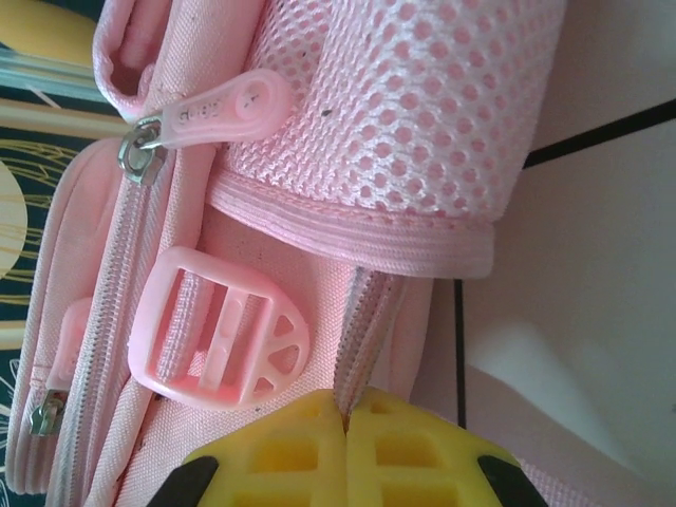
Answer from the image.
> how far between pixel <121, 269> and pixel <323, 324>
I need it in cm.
4.7
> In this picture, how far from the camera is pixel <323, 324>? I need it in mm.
92
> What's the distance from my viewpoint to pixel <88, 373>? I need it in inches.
4.0
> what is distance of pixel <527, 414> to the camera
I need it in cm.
11.1
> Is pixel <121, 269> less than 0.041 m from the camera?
No.
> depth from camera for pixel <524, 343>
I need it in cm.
11.3
